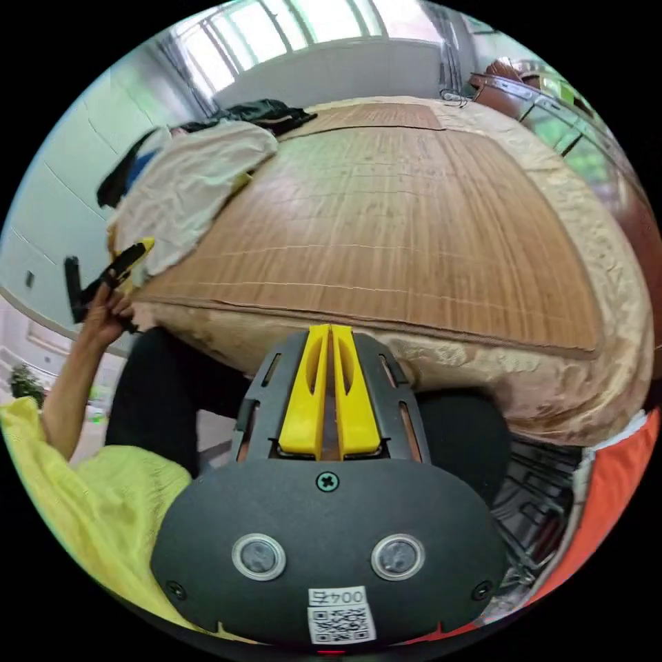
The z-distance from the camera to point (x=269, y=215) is 32.3 centimeters.
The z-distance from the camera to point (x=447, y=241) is 21.4 centimeters.
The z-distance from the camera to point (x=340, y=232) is 26.1 centimeters.
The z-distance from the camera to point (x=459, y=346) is 17.6 centimeters.
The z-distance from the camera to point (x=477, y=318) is 17.5 centimeters.
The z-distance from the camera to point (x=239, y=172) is 41.7 centimeters.
